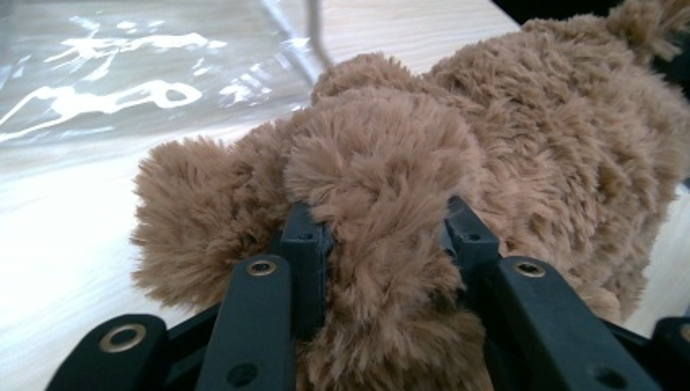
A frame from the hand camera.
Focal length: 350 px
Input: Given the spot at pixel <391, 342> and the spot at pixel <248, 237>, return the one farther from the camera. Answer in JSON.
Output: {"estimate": "spot at pixel <248, 237>"}
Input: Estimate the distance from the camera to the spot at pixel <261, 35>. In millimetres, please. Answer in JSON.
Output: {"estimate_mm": 338}
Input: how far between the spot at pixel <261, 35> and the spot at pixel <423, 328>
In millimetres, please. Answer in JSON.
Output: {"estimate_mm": 333}
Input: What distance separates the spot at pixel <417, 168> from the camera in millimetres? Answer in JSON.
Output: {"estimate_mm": 91}
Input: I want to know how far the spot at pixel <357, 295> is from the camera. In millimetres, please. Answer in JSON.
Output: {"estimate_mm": 79}
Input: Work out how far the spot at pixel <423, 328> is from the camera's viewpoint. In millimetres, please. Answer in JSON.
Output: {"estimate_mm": 78}
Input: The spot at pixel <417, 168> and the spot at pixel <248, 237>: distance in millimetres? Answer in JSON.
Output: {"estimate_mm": 53}
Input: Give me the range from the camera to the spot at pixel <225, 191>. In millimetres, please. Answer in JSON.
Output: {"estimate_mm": 115}
